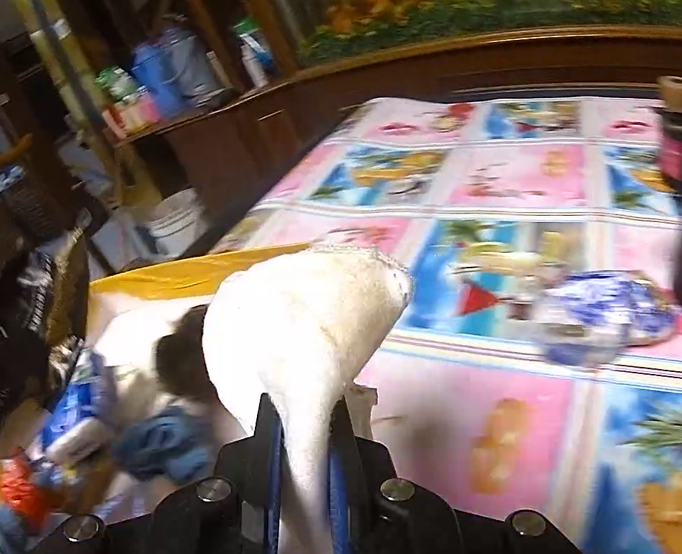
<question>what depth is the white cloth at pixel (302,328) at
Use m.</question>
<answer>0.109 metres from the camera.</answer>
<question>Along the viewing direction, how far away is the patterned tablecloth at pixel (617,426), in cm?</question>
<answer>Close to 17.0 centimetres.</answer>
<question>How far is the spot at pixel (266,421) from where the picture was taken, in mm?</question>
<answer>96 millimetres.</answer>
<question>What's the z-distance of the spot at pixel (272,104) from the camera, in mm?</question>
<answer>Close to 1458 millimetres.</answer>
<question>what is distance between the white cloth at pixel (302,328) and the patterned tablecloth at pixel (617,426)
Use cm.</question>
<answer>Somewhere around 17.0 centimetres.</answer>
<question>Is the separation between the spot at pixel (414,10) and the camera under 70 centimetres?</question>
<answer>No</answer>
